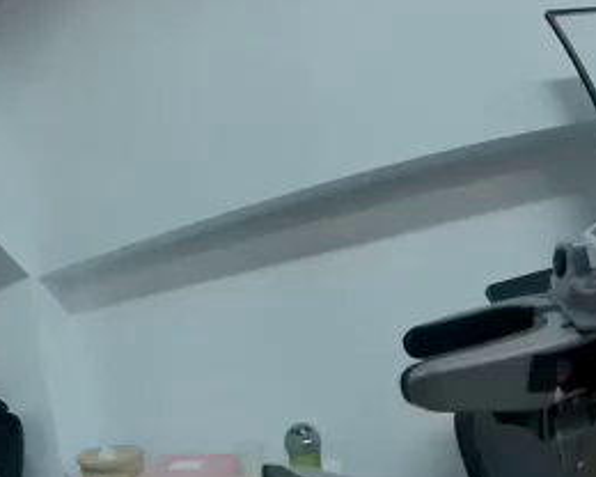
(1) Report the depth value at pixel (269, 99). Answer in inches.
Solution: 39.9
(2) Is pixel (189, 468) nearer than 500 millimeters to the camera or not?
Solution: No.
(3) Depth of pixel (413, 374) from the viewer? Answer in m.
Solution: 0.206
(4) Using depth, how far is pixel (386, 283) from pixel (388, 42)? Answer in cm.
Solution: 67.7
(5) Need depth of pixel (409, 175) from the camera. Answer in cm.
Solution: 112.2
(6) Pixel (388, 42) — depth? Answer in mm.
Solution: 1033
